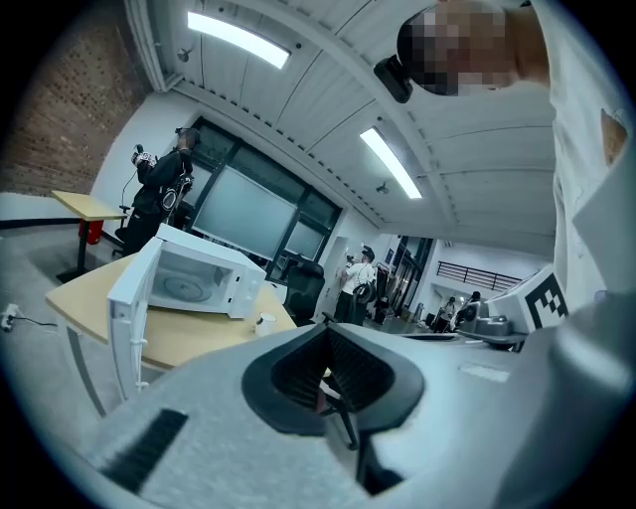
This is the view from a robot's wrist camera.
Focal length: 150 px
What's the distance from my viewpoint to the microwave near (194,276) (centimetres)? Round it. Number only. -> 60
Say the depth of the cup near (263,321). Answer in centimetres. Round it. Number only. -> 55
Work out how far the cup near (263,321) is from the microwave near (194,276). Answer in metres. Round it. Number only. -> 0.42
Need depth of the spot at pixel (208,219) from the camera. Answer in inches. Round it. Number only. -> 87
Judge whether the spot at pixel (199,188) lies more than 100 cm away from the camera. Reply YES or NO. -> YES.
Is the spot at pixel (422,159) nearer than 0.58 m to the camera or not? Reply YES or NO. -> NO.
